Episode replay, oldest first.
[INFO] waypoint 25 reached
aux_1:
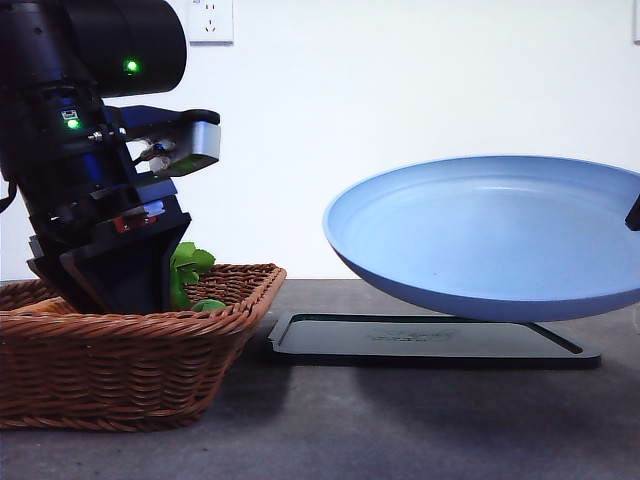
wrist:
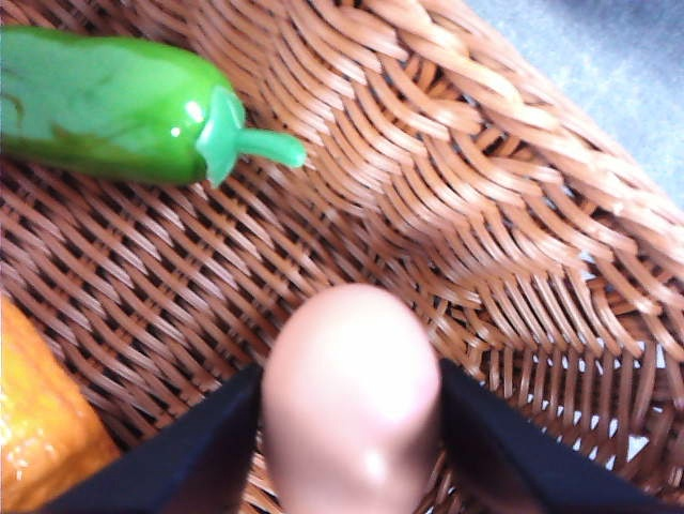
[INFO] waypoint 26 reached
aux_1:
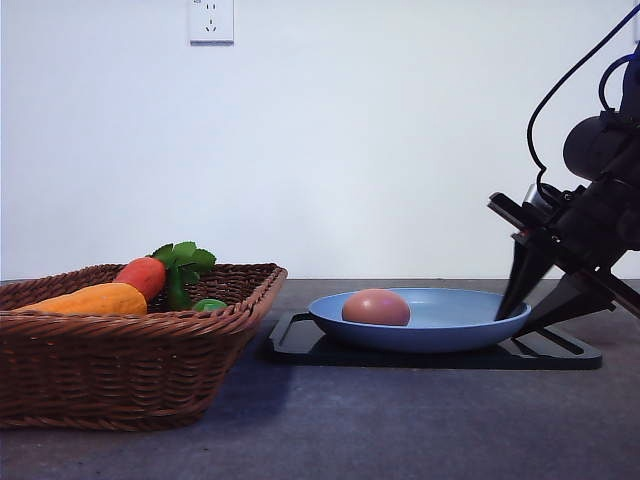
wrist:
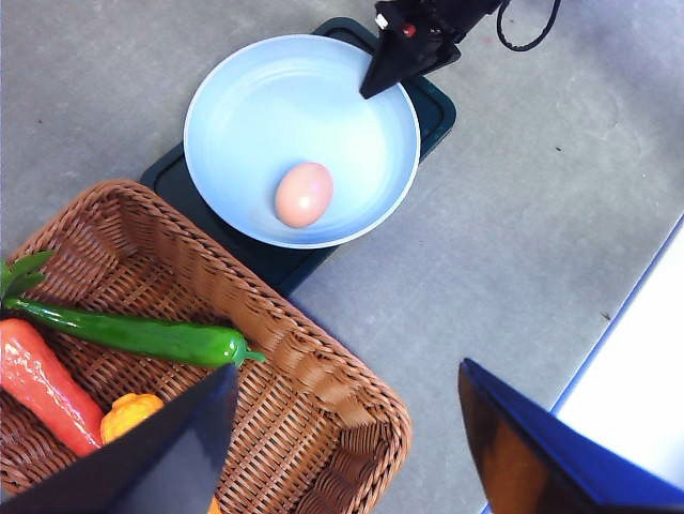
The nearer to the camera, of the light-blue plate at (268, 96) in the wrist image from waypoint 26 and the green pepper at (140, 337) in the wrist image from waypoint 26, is the green pepper.
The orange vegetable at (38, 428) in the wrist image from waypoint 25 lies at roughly 9.9 cm from the camera.
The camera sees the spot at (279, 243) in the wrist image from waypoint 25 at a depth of 14.1 cm.
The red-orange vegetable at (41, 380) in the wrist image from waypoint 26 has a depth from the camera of 32.6 cm.
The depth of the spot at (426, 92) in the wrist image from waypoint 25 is 10.1 cm.
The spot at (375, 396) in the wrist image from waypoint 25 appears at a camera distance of 9.7 cm.
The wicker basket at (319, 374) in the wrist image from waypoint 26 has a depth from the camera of 35.6 cm.
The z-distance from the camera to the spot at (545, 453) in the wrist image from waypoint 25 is 8.1 cm.
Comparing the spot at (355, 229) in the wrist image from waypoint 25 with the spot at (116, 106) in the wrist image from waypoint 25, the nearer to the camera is the spot at (116, 106) in the wrist image from waypoint 25.
